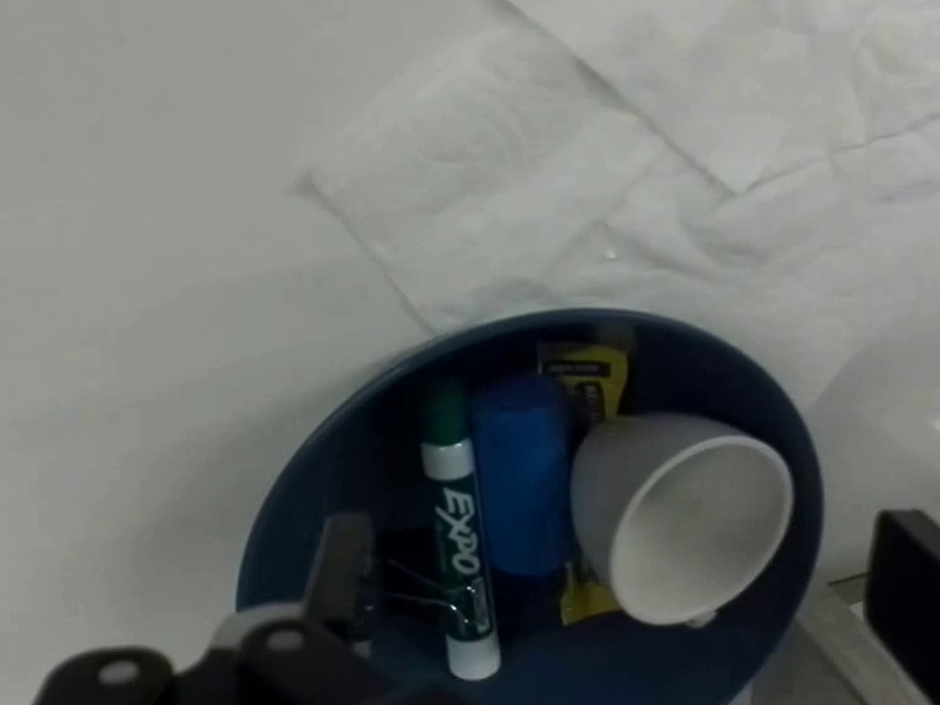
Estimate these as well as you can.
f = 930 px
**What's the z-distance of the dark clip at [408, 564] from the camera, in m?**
0.326 meters.

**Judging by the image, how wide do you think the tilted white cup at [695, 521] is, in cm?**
6.6 centimeters.

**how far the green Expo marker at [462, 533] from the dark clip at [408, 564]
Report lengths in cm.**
3.0 centimeters.

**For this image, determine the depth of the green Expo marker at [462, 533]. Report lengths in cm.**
30.6 centimeters.

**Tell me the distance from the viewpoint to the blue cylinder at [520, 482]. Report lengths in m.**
0.300 meters.

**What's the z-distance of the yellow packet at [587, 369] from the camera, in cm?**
29.8 centimeters.

